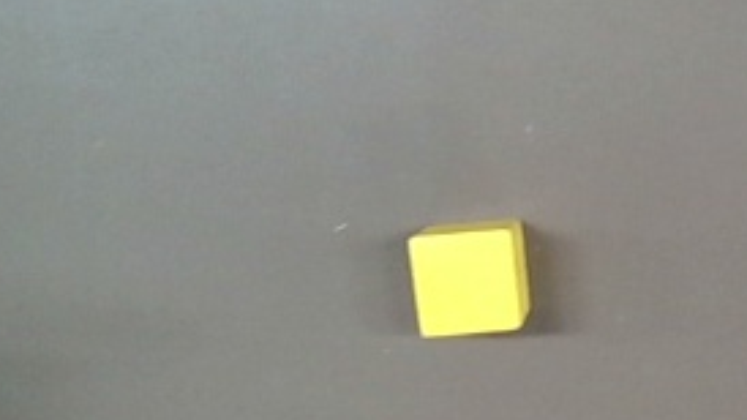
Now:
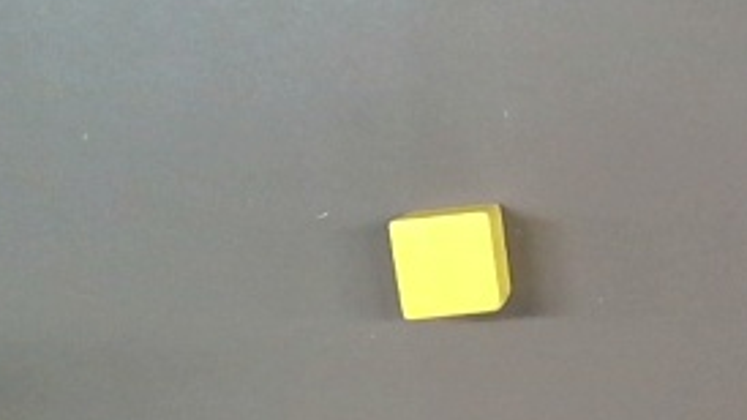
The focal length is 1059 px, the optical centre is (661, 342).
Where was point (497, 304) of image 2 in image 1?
[516, 322]
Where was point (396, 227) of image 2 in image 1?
[416, 243]
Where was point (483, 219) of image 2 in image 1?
[505, 237]
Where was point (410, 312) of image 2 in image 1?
[428, 329]
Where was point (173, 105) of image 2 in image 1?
[190, 112]
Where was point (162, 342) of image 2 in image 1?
[174, 351]
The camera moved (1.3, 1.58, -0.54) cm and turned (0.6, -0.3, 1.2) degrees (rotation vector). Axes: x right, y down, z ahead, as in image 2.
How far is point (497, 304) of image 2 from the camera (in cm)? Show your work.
Same point in image 1: (516, 322)
Lens distortion: small
Without the rotation = (516, 322) rotated by (-0.6, 0.3, -1.2) degrees = (521, 336)
Disparity in y = 336 - 304 = 32 px
Pixels from centre = 336 - 342 = -6 px
Depth = (focal length * move down - pixels from centre * move ahead) / disparity = (1059 * 1.58 - (-6) * (-0.54)) / 32 = (1673.22 - 3.24) / 32 = 1669.98 / 32 = 52.2 cm
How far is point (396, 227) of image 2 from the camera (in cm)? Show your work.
Same point in image 1: (416, 243)
Lens distortion: small
Without the rotation = (416, 243) rotated by (-0.6, 0.3, -1.2) degrees = (420, 259)
Disparity in y = 259 - 227 = 32 px
Pixels from centre = 259 - 342 = -83 px
Depth = (focal length * move down - pixels from centre * move ahead) / disparity = (1059 * 1.58 - (-83) * (-0.54)) / 32 = (1673.22 - 44.82) / 32 = 1628.4 / 32 = 50.9 cm
